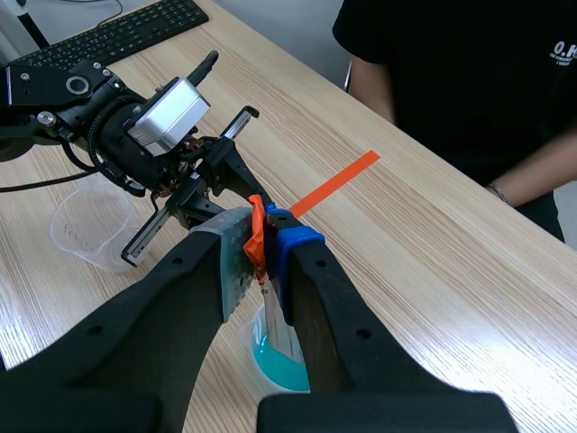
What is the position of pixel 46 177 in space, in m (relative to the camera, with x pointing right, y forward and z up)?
(-0.387, 0.545, 0.058)

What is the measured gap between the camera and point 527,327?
1.291 feet

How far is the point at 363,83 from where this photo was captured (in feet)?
2.306

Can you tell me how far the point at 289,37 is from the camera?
922mm

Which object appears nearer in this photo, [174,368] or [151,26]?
[174,368]

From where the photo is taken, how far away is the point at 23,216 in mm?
508

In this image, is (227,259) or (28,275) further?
(28,275)

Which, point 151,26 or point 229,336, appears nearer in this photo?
point 229,336

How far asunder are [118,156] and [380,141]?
390 millimetres

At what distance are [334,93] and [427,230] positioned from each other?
0.956ft

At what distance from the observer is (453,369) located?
1.234ft

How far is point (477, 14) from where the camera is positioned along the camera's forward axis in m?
0.464

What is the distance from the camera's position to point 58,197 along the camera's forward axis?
1.717 ft

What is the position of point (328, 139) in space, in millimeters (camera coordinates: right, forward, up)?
(54, 554, 118)

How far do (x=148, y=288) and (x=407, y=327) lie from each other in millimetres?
381

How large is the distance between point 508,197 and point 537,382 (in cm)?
35.2

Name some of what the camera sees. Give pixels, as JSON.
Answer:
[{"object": "beaker", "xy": [270, 365]}]

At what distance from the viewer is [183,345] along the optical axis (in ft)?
0.278
